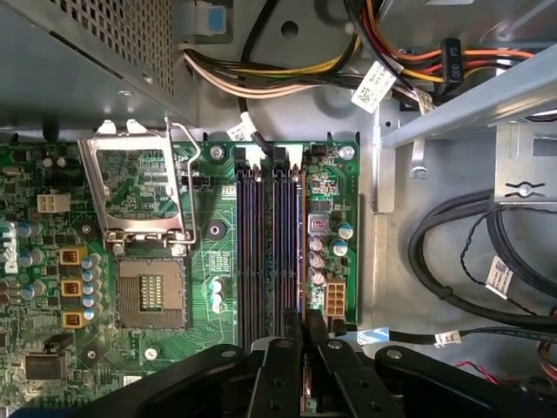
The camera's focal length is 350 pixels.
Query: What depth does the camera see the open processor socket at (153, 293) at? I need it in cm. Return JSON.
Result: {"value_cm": 19.8}
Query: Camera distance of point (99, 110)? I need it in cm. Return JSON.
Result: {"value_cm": 15.0}
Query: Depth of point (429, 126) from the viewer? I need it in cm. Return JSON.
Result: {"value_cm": 12.3}
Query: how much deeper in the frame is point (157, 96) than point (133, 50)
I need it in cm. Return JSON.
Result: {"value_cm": 2.1}
